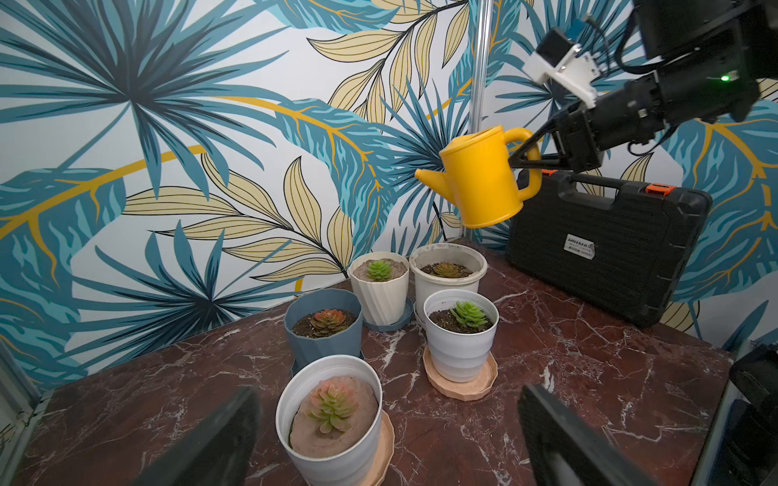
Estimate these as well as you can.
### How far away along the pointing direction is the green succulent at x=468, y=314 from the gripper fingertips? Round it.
32 centimetres

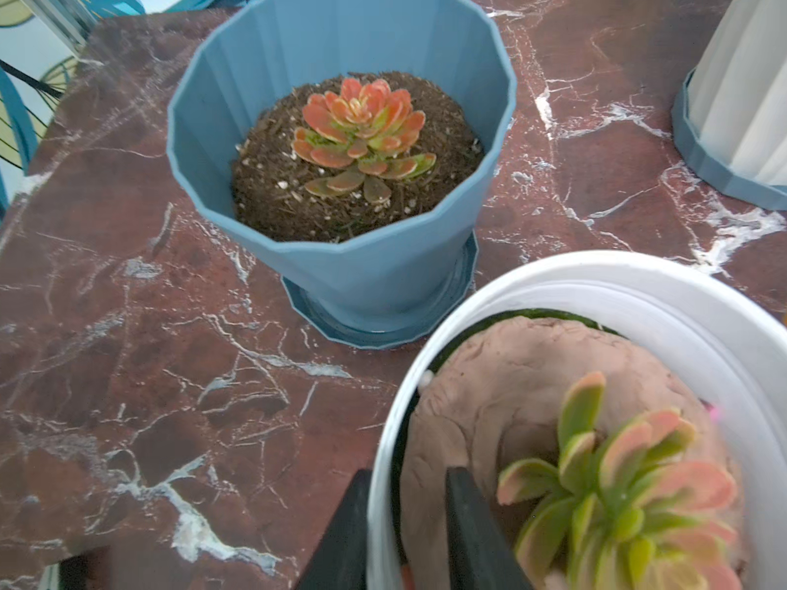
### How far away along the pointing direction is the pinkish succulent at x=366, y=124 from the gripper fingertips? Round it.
10 centimetres

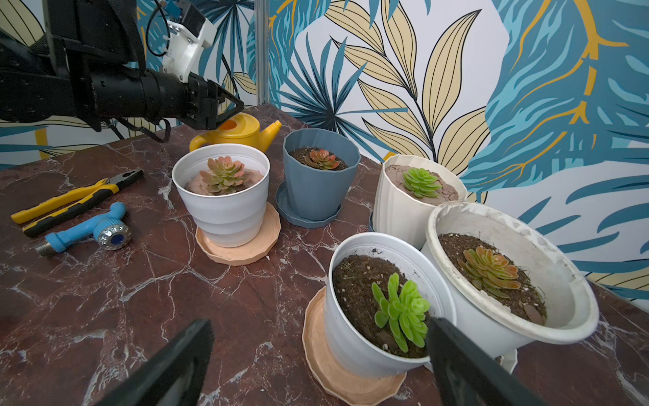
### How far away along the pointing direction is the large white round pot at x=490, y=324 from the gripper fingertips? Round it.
9 centimetres

